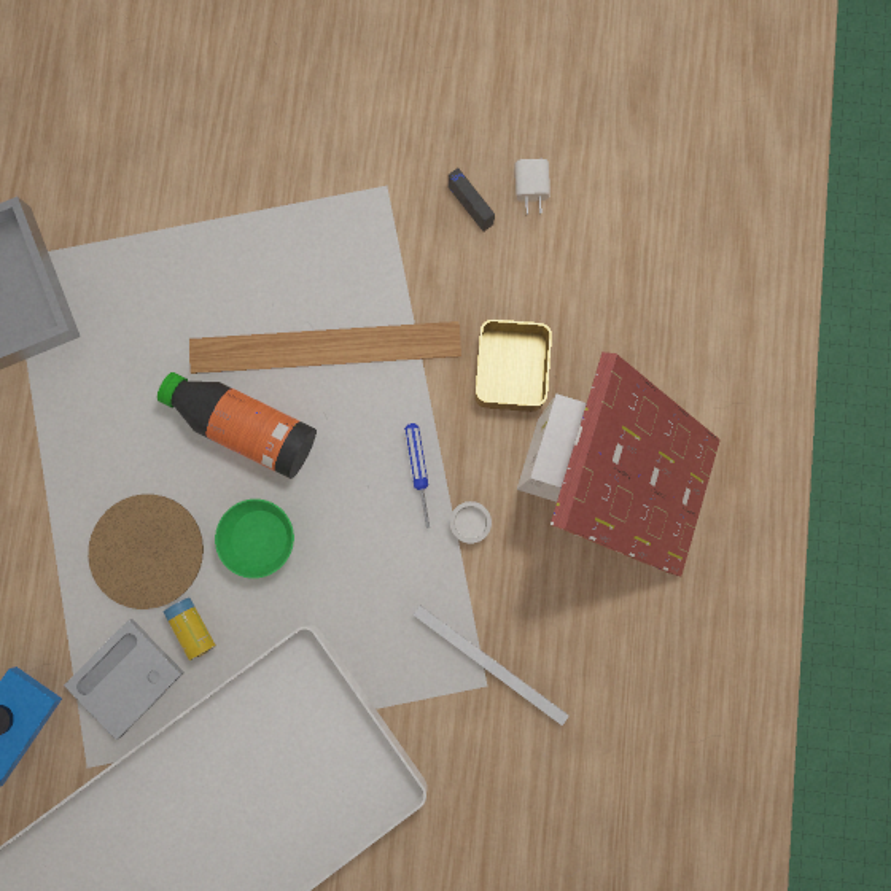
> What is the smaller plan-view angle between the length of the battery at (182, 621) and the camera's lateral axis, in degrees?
60
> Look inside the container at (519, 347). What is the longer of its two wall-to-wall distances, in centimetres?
7
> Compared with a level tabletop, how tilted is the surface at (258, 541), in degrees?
0
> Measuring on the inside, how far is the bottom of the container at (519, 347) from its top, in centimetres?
3
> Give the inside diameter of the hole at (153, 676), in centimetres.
1
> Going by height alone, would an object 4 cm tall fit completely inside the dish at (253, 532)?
no
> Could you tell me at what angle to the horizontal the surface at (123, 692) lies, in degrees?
0
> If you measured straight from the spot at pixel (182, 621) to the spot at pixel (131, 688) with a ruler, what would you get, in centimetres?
8
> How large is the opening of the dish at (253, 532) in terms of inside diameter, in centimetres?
7
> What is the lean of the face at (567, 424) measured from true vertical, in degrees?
90
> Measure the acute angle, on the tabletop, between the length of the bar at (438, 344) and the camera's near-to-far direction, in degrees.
89
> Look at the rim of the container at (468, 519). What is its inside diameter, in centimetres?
3
